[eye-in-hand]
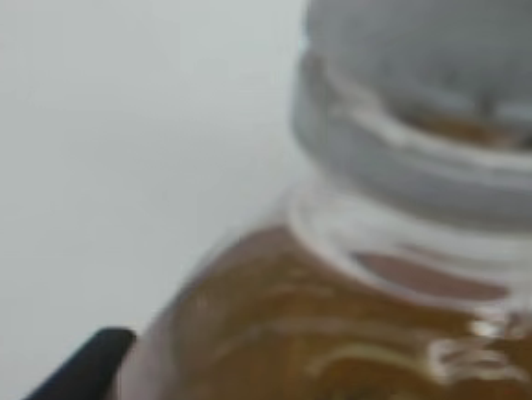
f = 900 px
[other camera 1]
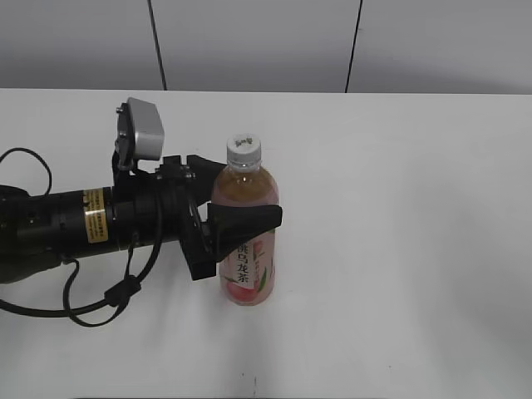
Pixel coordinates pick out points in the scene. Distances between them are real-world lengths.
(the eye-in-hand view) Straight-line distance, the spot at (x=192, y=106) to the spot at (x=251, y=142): 4.8 cm.
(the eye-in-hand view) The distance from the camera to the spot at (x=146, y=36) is 56.4 cm.
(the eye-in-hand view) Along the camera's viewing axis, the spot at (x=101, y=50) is 54.0 cm out.
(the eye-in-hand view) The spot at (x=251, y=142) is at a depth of 46.3 cm.
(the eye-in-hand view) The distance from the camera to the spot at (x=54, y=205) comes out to 40.1 cm.
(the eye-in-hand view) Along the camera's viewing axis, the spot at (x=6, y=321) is 33.9 cm out.
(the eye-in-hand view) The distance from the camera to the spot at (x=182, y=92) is 50.3 cm.
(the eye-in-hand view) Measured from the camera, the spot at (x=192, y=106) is 49.1 cm away.
